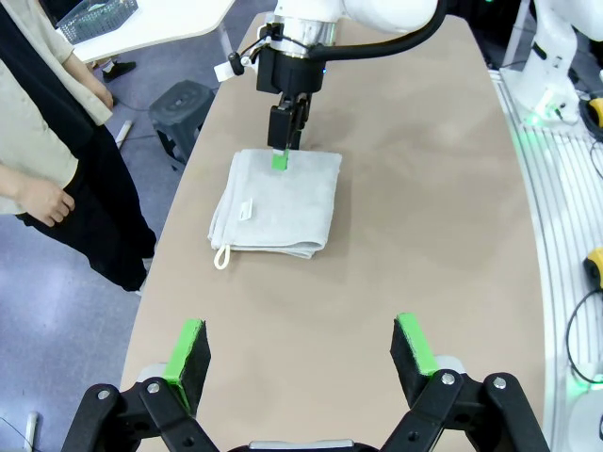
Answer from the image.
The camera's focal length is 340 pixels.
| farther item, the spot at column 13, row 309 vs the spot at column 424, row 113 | spot at column 13, row 309 |
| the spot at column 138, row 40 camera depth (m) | 0.91 |
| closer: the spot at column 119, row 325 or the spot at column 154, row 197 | spot at column 119, row 325 |
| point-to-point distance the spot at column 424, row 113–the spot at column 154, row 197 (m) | 1.53 |
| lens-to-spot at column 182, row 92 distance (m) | 1.45 |
